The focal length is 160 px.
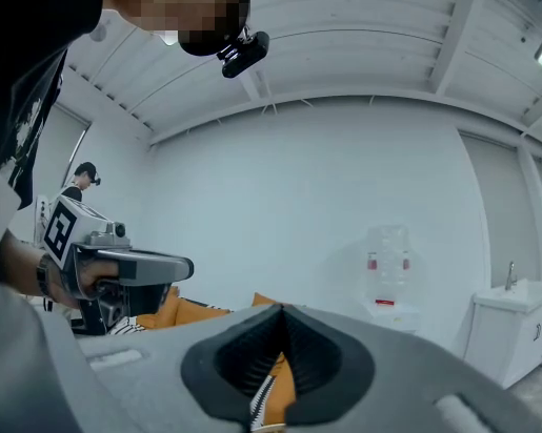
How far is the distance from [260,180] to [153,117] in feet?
7.12

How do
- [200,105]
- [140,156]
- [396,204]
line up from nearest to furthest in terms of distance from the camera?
[396,204] < [200,105] < [140,156]

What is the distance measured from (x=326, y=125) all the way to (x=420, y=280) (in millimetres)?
1687

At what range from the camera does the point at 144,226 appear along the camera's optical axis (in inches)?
77.47

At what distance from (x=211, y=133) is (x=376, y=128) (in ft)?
6.59

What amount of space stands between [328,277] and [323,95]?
1.83 meters

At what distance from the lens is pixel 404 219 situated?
1.06 meters

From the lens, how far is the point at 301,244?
127.6 cm

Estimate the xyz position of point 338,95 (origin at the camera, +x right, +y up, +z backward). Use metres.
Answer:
(0.707, 1.326, -1.403)

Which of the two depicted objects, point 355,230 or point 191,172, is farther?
point 191,172

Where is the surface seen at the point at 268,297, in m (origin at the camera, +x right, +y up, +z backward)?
(-0.022, -0.684, -1.231)

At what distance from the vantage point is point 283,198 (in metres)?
1.43

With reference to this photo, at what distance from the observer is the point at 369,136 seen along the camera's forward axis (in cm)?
132.7

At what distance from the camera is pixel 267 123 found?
1.73 m

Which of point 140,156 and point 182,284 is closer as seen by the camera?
point 182,284

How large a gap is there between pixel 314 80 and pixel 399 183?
4.633 feet

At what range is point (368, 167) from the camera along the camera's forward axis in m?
1.26

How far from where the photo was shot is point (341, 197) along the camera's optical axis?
127.1 centimetres

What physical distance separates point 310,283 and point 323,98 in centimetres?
203.0

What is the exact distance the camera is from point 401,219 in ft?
3.51

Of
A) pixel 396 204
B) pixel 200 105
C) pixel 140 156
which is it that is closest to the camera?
pixel 396 204

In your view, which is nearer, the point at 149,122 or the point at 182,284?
the point at 182,284

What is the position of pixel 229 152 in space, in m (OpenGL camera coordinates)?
(-0.481, 0.746, -1.775)
